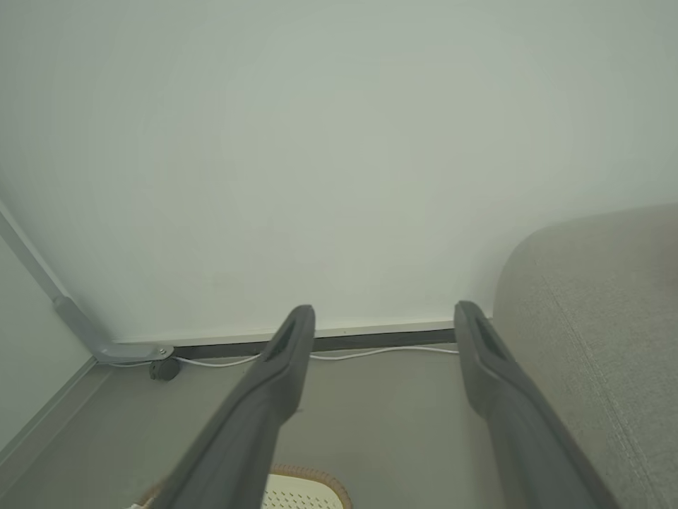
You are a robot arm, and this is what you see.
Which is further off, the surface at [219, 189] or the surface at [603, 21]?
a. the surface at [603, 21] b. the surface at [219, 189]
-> b
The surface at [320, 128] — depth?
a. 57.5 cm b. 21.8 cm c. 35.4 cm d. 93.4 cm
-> a
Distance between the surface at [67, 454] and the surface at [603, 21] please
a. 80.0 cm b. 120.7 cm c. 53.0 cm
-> b
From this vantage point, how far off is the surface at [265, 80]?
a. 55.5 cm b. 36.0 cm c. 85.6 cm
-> a
